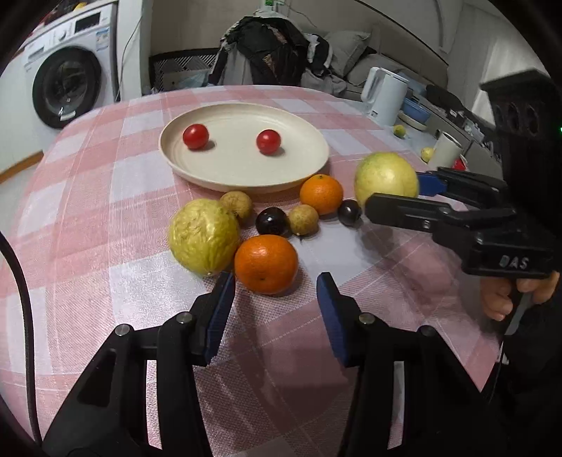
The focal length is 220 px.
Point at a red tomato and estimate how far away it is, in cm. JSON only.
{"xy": [196, 135], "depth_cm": 21.5}
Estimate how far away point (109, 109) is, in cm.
30.4
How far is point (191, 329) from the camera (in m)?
0.070
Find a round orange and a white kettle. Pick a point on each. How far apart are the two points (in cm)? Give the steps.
Round orange: pixel (266, 261), depth ~ 12.1 cm
White kettle: pixel (385, 89), depth ~ 63.1 cm
Offset in the image plane ~ 66.8 cm
Depth offset = 63.1 - 12.1 = 51.0 cm
Straight-line distance = sqrt(offset in the image plane**2 + depth offset**2) = sqrt(66.8**2 + 51.0**2) = 84.0 cm
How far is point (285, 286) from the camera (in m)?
0.131
